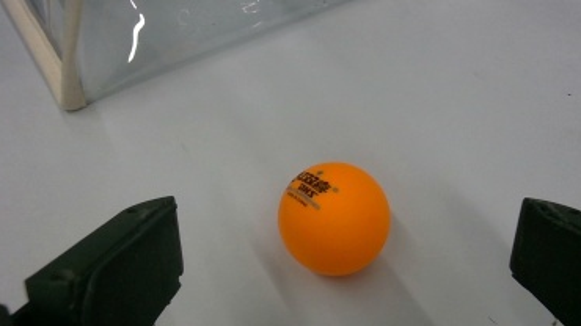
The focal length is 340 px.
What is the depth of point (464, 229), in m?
0.142
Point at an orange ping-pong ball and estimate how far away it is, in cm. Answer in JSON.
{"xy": [335, 217], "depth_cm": 10.3}
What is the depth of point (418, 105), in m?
0.175
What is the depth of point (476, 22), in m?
0.209
